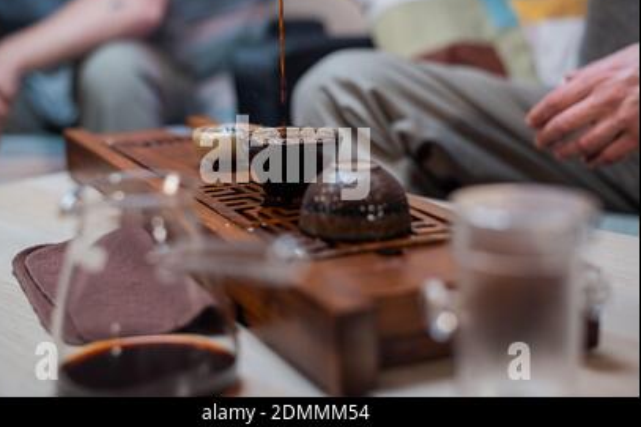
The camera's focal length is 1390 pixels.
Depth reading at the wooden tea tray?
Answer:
894 mm
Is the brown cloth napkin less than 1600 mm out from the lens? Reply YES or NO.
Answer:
YES
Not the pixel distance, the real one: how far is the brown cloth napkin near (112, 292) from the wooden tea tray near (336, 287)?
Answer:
164 mm
